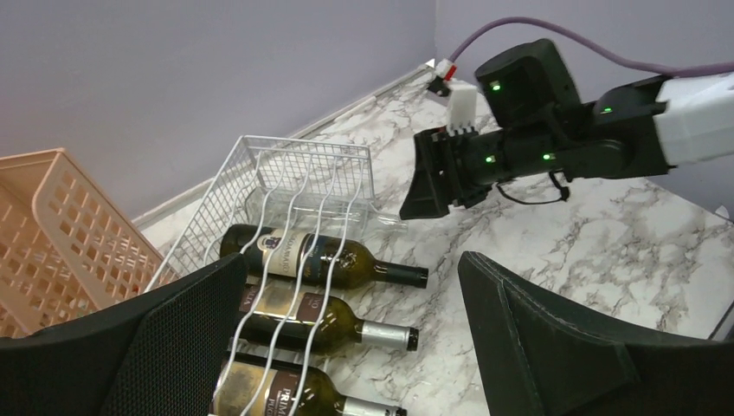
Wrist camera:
The lateral shift required before the jaws line up with the wine bottle at (x=271, y=398) is 97 millimeters left.
Looking down the gripper's axis, the fingertips are behind the wine bottle at (x=271, y=398) by 22 millimeters.
